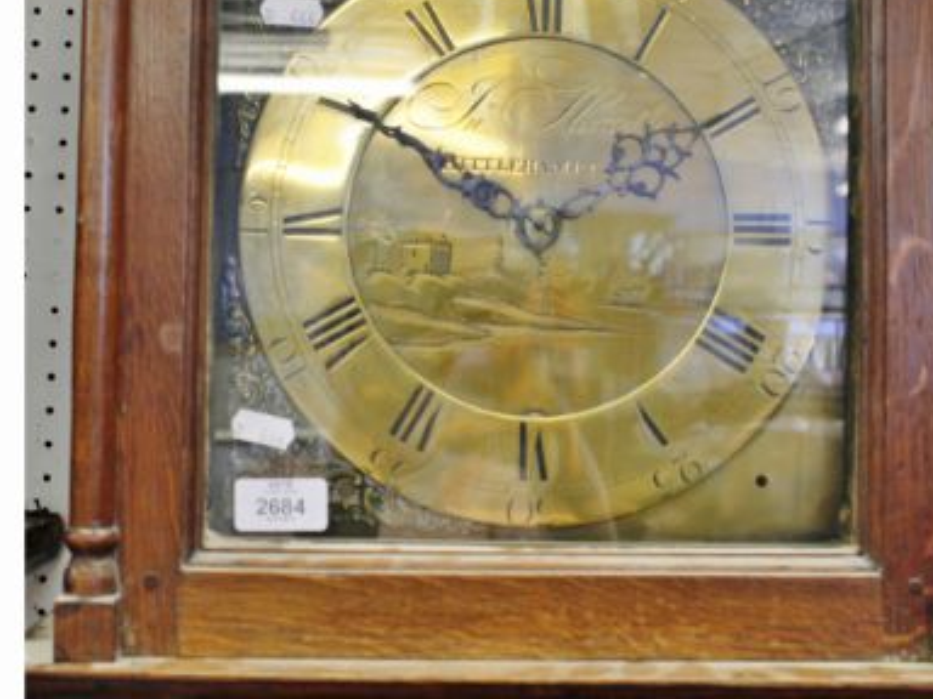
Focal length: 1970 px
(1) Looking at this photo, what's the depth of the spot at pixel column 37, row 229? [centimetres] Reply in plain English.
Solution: The spot at pixel column 37, row 229 lies at roughly 104.0 cm from the camera.
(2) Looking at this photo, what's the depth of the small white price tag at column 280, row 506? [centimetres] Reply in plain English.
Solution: The small white price tag at column 280, row 506 lies at roughly 88.5 cm from the camera.
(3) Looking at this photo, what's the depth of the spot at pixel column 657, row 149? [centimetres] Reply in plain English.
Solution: The spot at pixel column 657, row 149 lies at roughly 91.0 cm from the camera.
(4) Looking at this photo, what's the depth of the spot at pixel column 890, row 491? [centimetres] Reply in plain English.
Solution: The spot at pixel column 890, row 491 lies at roughly 87.8 cm from the camera.
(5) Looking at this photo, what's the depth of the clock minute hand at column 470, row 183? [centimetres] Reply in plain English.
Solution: The clock minute hand at column 470, row 183 lies at roughly 90.3 cm from the camera.
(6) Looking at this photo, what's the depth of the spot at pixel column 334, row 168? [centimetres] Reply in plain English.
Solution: The spot at pixel column 334, row 168 lies at roughly 90.5 cm from the camera.
